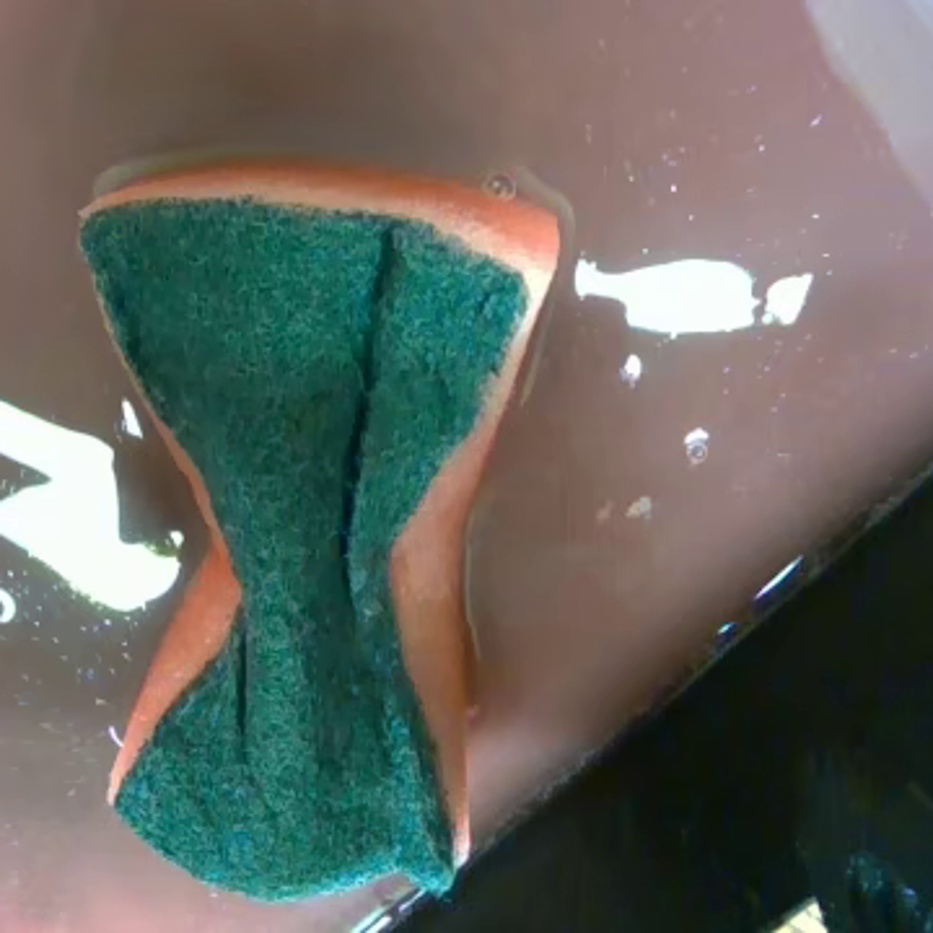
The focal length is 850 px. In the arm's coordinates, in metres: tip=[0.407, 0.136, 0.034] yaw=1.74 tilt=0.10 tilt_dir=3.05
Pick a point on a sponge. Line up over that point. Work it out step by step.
Sponge: at (301, 519)
Spot straight below the gripper: (385, 704)
Offset right in the image ≈ -0.010 m
Offset up in the image ≈ 0.024 m
Image right, in the arm's axes = (cos(yaw), sin(yaw)) = (cos(1.74), sin(1.74)) = (-0.168, 0.986)
Image up, in the arm's axes = (-sin(yaw), cos(yaw)) = (-0.986, -0.168)
Move = offset right · image right + offset up · image up = -0.010 · (-0.168, 0.986) + 0.024 · (-0.986, -0.168) = (-0.022, -0.014) m
Target = tip + move = (0.407, 0.136) + (-0.022, -0.014) = (0.385, 0.122) m
Length of the move = √((-0.022)² + (-0.014)²) = 0.026 m
Already lined up (within 0.02 m)? 0.026 ≥ 0.02, so no
